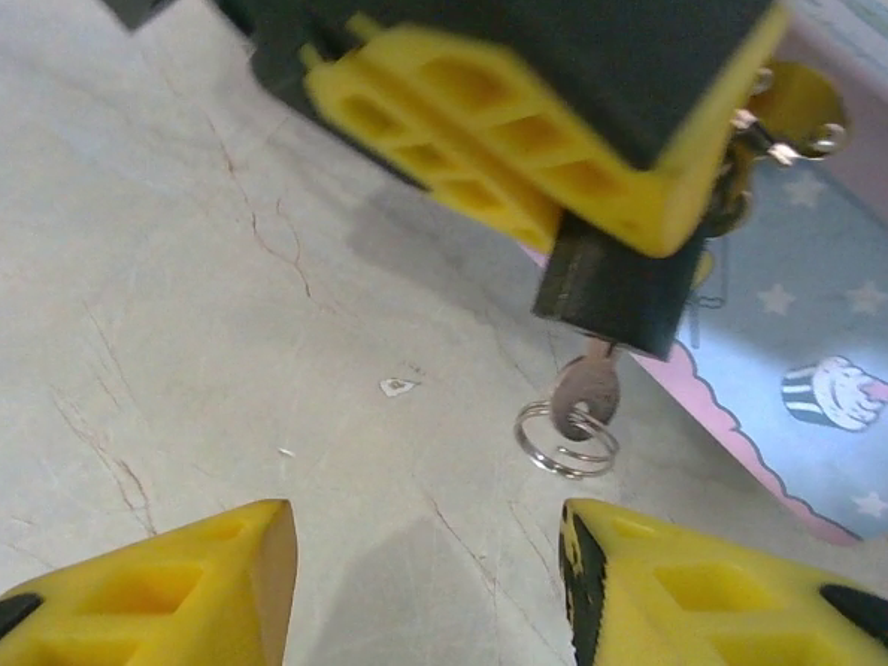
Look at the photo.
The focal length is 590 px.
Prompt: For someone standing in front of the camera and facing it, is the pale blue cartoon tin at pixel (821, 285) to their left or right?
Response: left

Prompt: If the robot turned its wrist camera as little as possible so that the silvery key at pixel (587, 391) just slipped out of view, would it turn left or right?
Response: left

